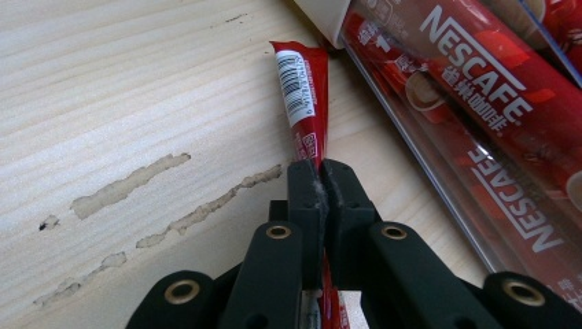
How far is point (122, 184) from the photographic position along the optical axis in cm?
11.2

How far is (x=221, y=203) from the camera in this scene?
0.115m

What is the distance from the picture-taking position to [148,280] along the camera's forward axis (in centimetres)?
10.2

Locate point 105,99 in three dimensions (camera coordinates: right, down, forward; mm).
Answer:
(-78, -28, 124)

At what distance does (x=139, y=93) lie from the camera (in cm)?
12.7

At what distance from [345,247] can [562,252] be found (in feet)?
0.234

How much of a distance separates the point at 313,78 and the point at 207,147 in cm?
5.1

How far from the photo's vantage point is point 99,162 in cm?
11.4

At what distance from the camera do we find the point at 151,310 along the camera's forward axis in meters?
0.052

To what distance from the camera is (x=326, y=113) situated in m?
0.112

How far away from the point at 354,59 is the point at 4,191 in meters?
0.140

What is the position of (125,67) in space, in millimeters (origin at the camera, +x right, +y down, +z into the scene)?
(-73, -43, 131)

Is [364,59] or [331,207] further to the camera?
[364,59]

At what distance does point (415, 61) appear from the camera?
0.323ft

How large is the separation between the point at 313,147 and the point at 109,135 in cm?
8.3

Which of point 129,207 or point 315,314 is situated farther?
point 129,207

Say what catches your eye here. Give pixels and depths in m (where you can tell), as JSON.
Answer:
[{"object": "single red stick", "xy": [306, 103], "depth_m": 0.102}, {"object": "clear box wall", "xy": [439, 170]}]

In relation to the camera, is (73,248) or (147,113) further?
(147,113)
